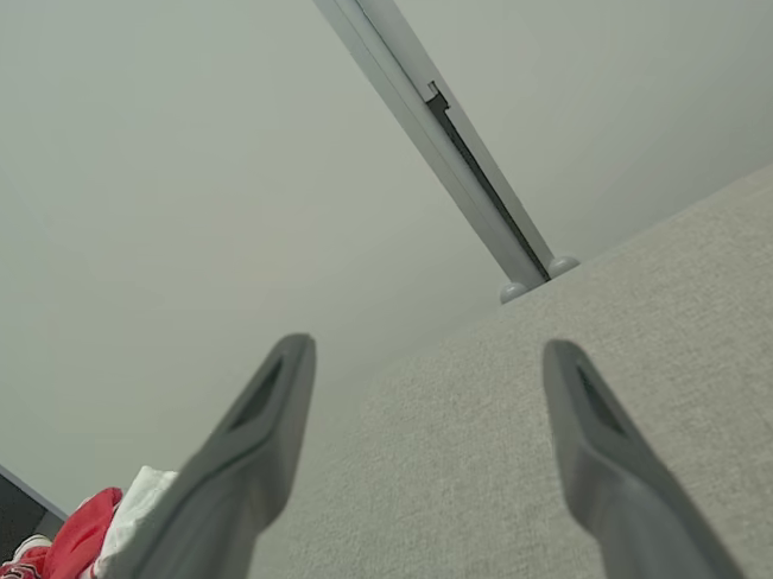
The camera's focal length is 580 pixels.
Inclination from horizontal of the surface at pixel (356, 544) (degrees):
0°
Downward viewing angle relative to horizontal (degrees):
18°
